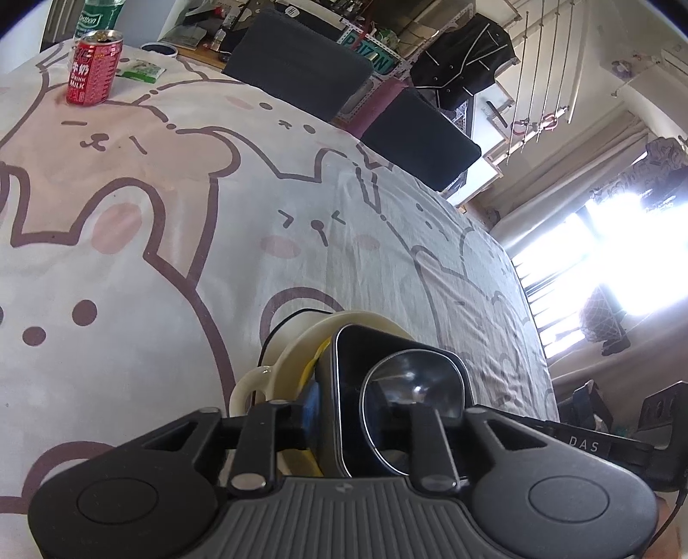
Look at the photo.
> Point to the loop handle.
(242,388)
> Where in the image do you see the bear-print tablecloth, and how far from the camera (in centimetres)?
(181,275), 24.9 centimeters
